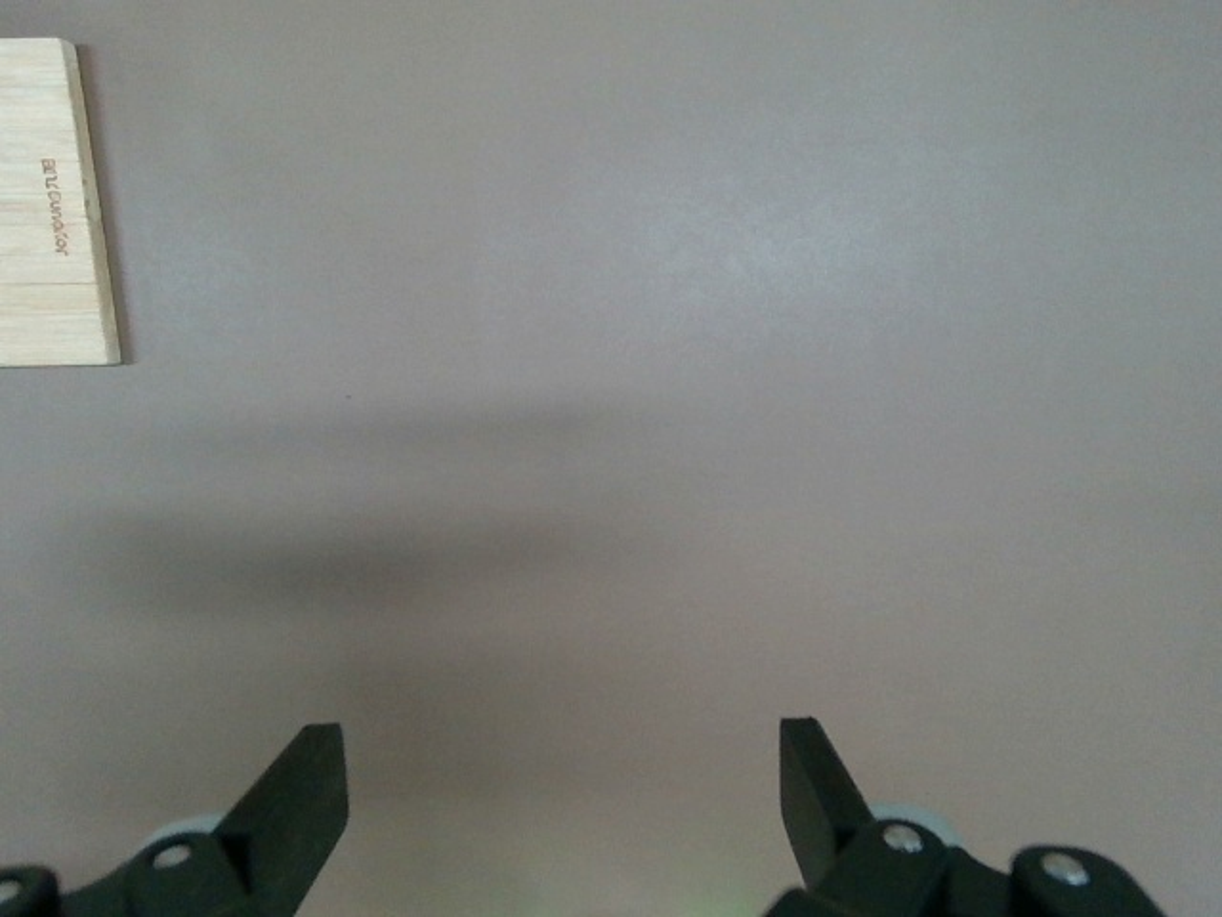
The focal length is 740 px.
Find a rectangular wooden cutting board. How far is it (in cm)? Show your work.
Position in the image: (58, 306)
Endpoints: (60, 41), (60, 363)
Span in pixels = 363 − 41 = 322 px
Physical span ≈ 23.8 cm
Distance = focal length × physical span ÷ span in pixels = 740 × 23.8 ÷ 322 = 54.7 cm
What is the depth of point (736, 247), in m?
0.563
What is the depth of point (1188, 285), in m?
0.556
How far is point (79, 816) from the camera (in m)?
0.674
